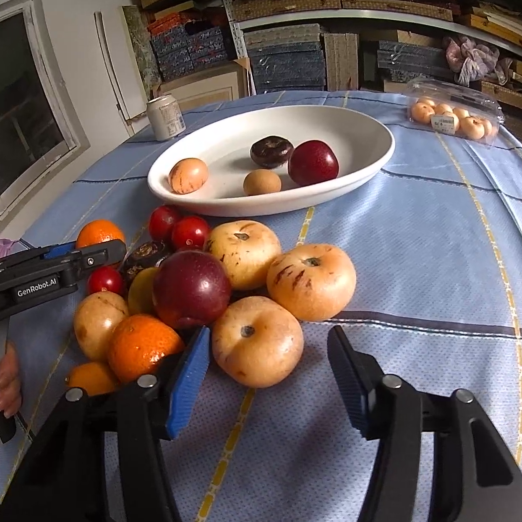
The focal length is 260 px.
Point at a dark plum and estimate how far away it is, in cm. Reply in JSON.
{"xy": [191, 287], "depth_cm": 10.7}
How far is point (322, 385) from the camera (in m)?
0.115
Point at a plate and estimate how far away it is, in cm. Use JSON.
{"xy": [356, 130], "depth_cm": 26.4}
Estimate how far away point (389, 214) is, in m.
0.187
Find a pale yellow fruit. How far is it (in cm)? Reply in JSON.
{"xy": [258, 342], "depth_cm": 10.6}
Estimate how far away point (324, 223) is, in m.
0.191
